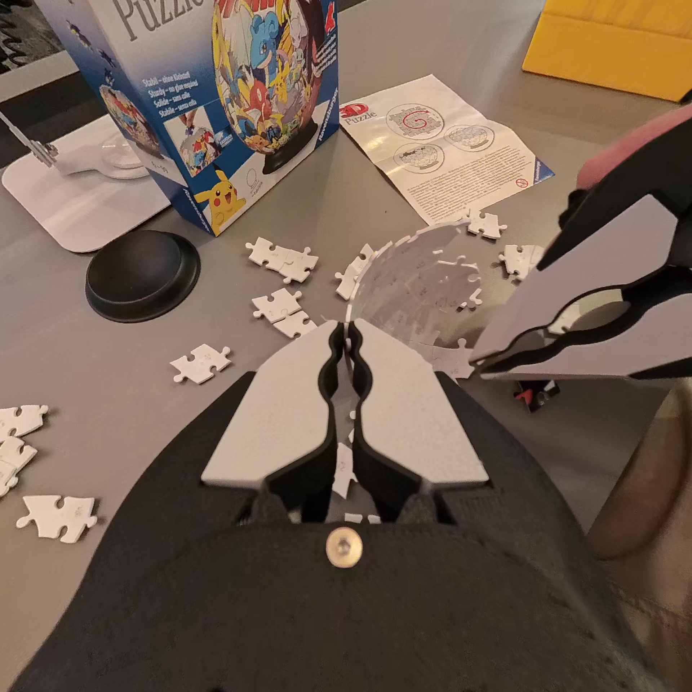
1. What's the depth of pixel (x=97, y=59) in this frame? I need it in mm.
about 155 mm
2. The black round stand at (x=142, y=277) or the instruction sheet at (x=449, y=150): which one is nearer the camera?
the black round stand
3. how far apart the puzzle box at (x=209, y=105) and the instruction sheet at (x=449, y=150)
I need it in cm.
about 22.9 cm
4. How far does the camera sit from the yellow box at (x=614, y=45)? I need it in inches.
about 12.3 in
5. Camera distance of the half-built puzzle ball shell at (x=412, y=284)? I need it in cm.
about 18.5 cm
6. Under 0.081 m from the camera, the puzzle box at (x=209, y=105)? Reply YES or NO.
NO
